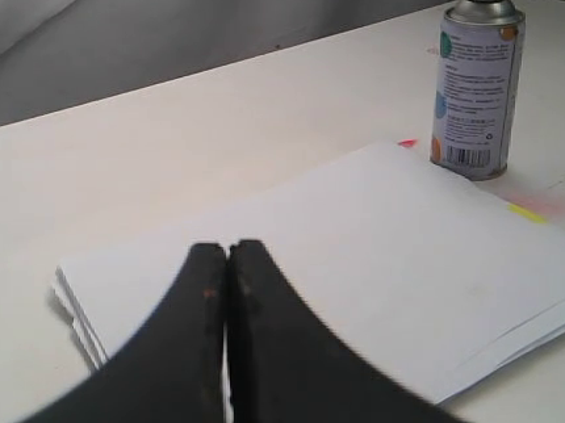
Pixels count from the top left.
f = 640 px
Determine if the end effector, advanced 20 cm along its pointing direction, would still be short of the paper at pixel [438, 281].
1) Yes
2) No
Answer:
1)
The can at pixel [481, 33] within 80 cm of the fingers' ends?
1) No
2) Yes
Answer:
2)
